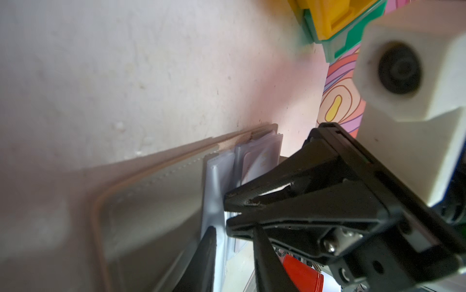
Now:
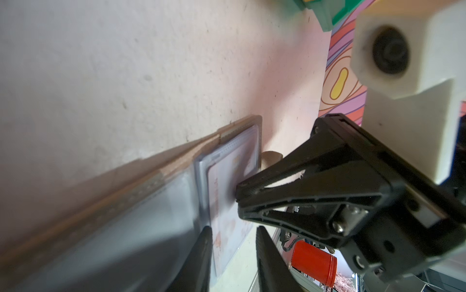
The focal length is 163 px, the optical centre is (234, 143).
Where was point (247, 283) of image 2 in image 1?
[246, 274]
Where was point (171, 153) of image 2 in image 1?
[226, 130]
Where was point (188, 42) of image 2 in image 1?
[248, 57]
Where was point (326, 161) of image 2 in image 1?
moved
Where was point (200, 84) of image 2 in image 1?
[249, 86]
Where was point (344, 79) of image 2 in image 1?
[338, 106]
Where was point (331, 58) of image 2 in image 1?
[328, 84]
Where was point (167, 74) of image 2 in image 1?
[236, 76]
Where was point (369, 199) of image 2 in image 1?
moved
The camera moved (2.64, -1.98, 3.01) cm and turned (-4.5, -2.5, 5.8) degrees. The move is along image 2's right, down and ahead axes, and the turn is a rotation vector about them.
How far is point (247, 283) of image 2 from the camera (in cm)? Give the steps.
Match in image 1: (246, 274)
Lens distortion: small, but non-square pixels can throw off triangulation
Depth ≈ 21.8 cm
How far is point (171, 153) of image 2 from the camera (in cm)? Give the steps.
Match in image 1: (226, 130)
Lens distortion: small
Without the rotation = (226, 130) rotated by (4.5, 2.5, -5.8) degrees = (231, 118)
Disparity in x = 231 - 171 = 60 px
Pixels from centre = 231 - 234 = -3 px
Depth = (focal length × move right - pixels from centre × move ahead) / disparity = (163 × 2.64 - (-3) × 3.01) / 60 = (430.32 - (-9.03)) / 60 = 439.35 / 60 = 7.3 cm
